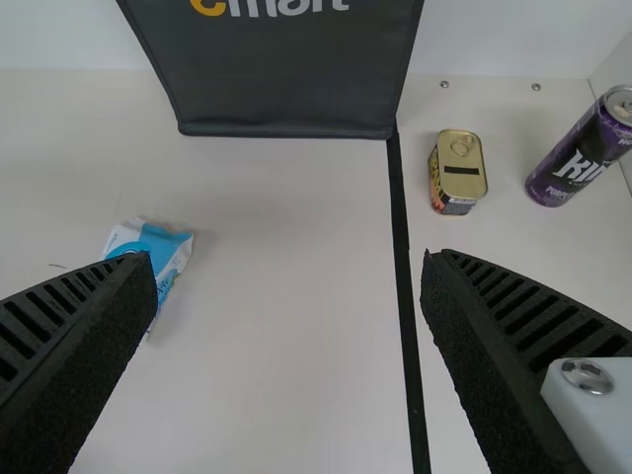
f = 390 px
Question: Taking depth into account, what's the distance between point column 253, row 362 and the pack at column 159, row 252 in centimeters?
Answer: About 15.6 centimetres

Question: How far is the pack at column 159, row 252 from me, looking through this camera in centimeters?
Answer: About 41.6 centimetres

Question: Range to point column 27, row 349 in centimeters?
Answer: About 7.3 centimetres

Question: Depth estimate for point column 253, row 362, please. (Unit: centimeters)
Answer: About 41.6 centimetres

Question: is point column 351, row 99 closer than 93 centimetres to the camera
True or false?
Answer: True

